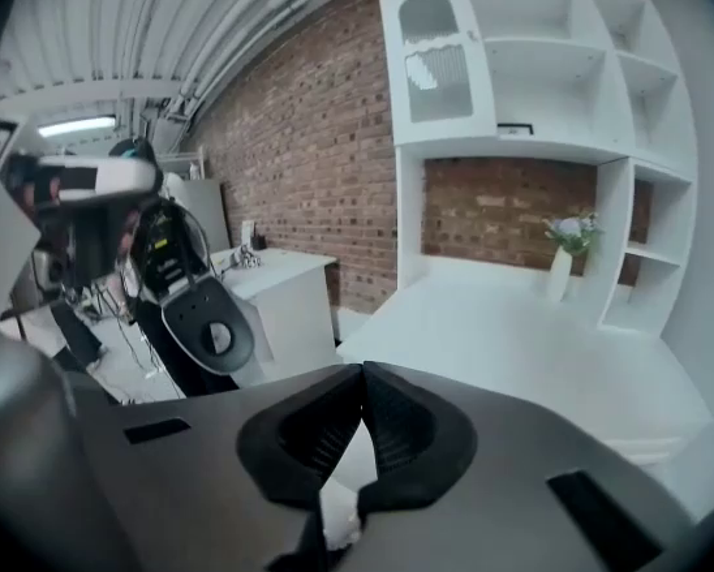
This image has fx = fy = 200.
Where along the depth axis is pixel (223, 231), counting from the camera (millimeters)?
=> 1898
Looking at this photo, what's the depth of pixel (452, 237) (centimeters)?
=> 80.1
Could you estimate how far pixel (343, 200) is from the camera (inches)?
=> 41.2
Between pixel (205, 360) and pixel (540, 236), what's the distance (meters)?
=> 1.478
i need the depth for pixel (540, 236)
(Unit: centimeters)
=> 59.0
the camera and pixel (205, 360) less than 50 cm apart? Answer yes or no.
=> no
